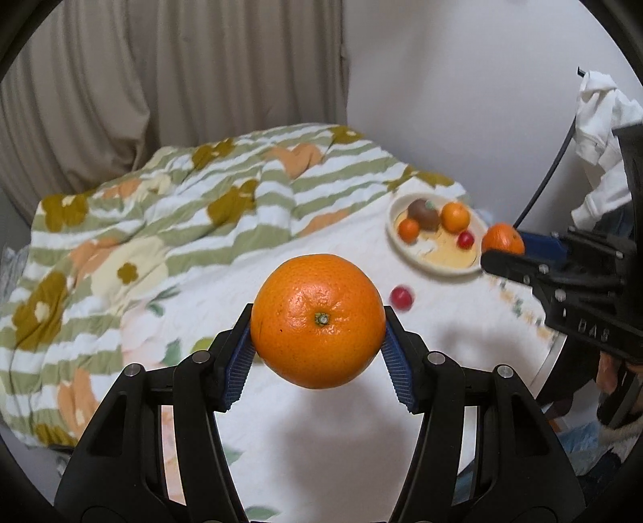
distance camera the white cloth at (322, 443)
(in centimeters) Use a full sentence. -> Looking through the camera, the white cloth at (322, 443) is about 20 centimeters away.
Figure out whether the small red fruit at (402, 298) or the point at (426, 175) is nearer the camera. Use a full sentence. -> Of the small red fruit at (402, 298) and the point at (426, 175), the one nearer the lens is the small red fruit at (402, 298).
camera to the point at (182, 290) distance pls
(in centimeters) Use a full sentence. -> From where the picture was taken, the point at (182, 290) is about 34 centimeters away.
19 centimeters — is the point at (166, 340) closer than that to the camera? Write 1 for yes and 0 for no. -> 0
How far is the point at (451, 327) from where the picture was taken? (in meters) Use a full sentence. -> From where the picture was taken, the point at (451, 327) is about 0.29 meters away.
